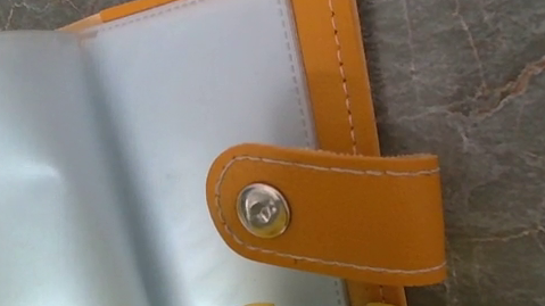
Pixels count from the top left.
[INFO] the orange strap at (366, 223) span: 0.039 metres
